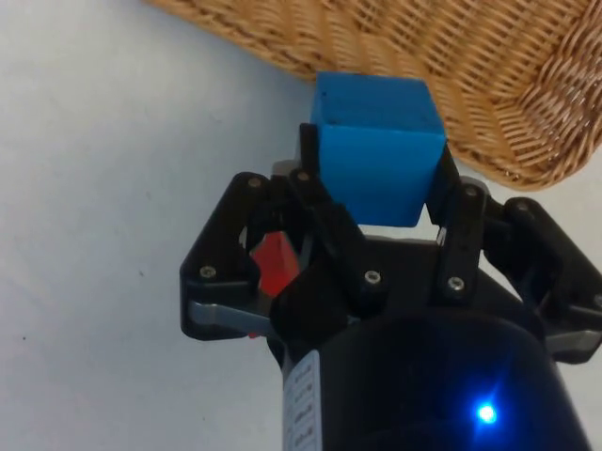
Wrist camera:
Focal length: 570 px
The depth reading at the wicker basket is 35.8 cm.
